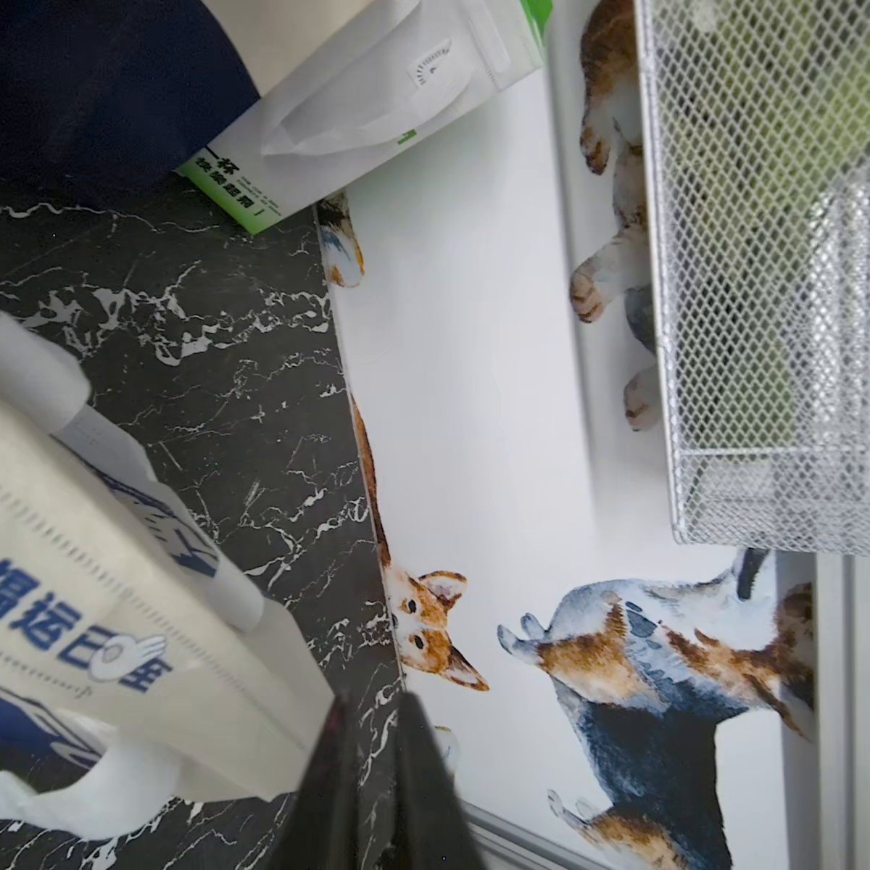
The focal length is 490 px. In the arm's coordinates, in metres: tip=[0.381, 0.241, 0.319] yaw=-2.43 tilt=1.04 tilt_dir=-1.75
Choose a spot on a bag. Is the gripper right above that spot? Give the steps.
Bag: pixel (421, 59)
Going straight down, the gripper lands at: (232, 666)
Gap right in the image ≈ 0.132 m
Gap up in the image ≈ 0.271 m
Image right, in the arm's axes = (cos(yaw), sin(yaw)) = (cos(-2.43), sin(-2.43)) = (-0.757, -0.653)
Image up, in the arm's axes = (-sin(yaw), cos(yaw)) = (0.653, -0.757)
Move = gap right · image right + gap up · image up = 0.132 · (-0.757, -0.653) + 0.271 · (0.653, -0.757) = (0.077, -0.291) m
New position = tip + move = (0.381, 0.241) + (0.077, -0.291) = (0.458, -0.050) m
Length of the move = √(0.077² + (-0.291)²) = 0.301 m
Lined up (within 0.02 m)? 0.301 ≥ 0.02, so no
